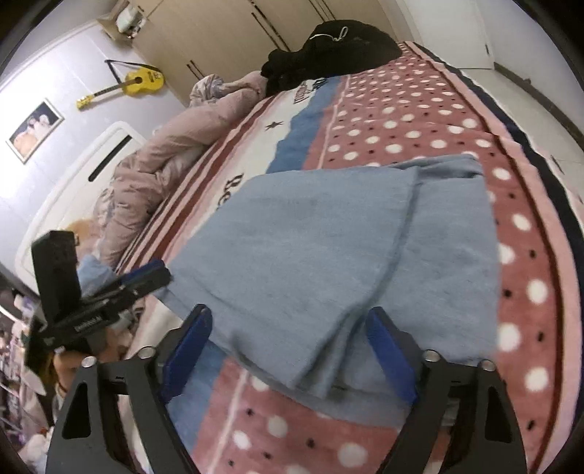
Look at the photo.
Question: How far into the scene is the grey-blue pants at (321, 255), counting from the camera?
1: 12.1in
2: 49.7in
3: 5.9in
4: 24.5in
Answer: 3

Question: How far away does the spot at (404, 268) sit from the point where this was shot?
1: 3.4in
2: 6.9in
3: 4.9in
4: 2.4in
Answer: 3

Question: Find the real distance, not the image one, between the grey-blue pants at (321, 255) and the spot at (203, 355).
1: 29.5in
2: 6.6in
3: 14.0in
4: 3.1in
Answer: 2

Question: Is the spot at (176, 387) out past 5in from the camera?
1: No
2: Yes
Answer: 1

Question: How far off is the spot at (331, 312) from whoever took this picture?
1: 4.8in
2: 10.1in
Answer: 1

